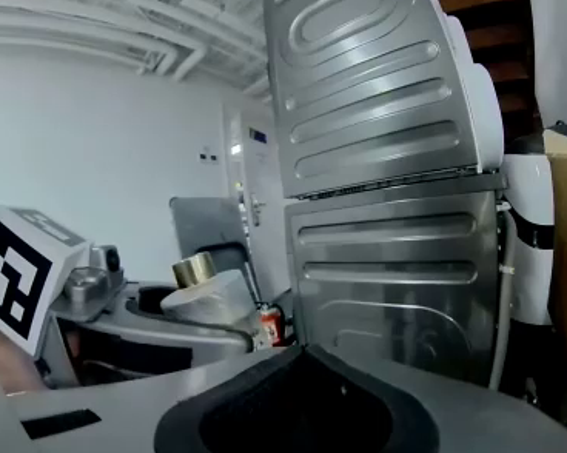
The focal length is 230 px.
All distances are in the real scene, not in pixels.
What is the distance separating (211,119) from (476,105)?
2205 millimetres

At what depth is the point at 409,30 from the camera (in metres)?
0.37

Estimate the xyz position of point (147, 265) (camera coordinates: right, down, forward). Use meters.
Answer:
(-0.995, 0.279, 1.561)

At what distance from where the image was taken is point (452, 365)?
1.238 feet

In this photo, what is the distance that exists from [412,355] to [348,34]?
2.515 feet

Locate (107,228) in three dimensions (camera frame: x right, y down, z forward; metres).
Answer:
(-1.196, 0.008, 1.385)

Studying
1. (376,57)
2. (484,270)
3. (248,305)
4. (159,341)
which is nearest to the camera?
(159,341)

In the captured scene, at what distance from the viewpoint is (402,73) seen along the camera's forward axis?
39.8 cm

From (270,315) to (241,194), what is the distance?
1450 mm

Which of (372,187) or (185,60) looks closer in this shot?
(372,187)

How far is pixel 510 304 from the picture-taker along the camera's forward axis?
1.026 feet

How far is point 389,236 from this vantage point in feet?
1.50

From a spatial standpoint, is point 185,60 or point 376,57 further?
point 185,60

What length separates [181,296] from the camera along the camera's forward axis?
0.15 meters

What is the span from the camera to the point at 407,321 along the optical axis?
44.2 centimetres

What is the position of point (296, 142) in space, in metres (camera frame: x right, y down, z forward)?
(0.033, -0.219, 0.586)

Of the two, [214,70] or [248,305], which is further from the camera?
[214,70]

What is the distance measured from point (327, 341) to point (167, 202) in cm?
162.5

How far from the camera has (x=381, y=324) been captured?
1.578ft

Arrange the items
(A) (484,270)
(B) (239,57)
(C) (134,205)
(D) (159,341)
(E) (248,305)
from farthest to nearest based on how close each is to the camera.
1. (B) (239,57)
2. (C) (134,205)
3. (A) (484,270)
4. (E) (248,305)
5. (D) (159,341)

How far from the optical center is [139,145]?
5.223 ft

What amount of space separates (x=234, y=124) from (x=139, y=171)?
3.542 ft

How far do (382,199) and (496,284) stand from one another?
0.927 feet
